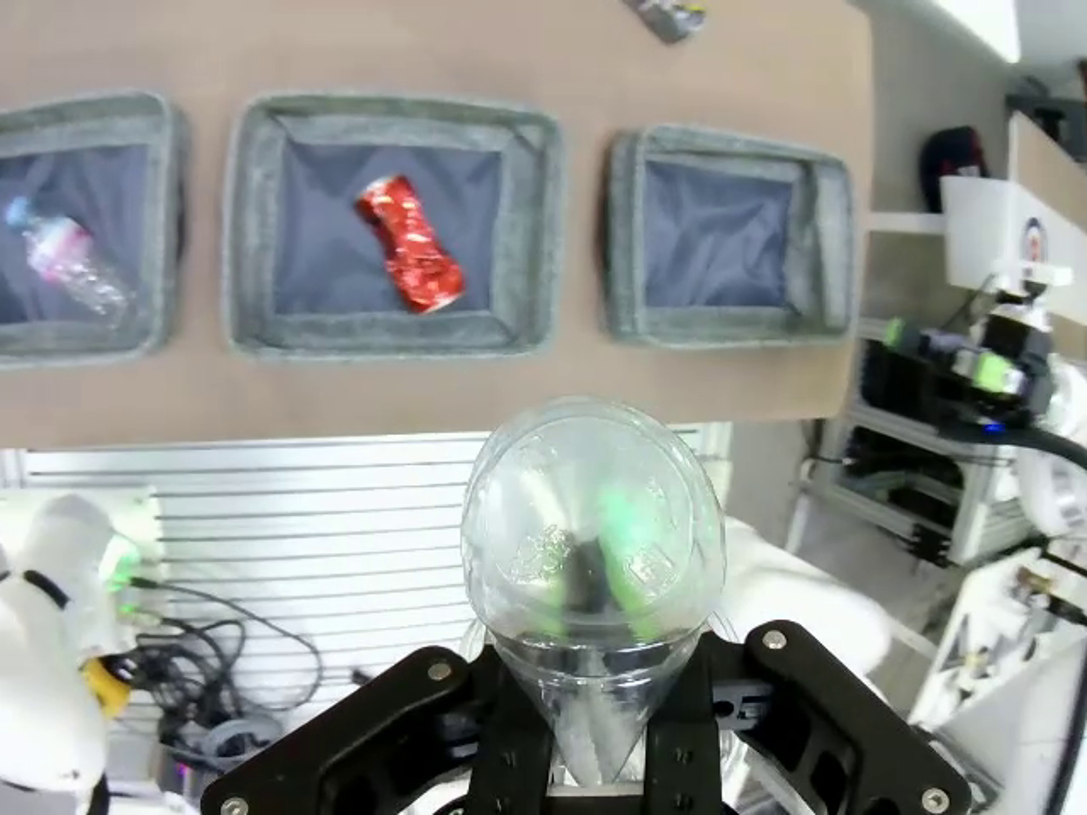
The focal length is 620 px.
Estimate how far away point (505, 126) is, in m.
0.53
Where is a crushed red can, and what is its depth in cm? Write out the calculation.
Location: (410, 247)
Edges: (385, 257), (432, 232)
Size in pixels = √((432 − 385)² + (257 − 232)²) = 53 px
Real size ≈ 4.6 cm
Distance from the camera = focal length × real size / size in pixels = 620 × 4.6 / 53 = 53.8 cm
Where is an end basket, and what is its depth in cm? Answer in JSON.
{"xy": [85, 338], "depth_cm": 45.6}
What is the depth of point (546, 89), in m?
0.56
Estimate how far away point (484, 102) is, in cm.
46.7
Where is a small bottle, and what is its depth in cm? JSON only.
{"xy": [65, 265], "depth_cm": 39.9}
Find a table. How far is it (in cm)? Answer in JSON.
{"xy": [338, 43], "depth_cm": 47.7}
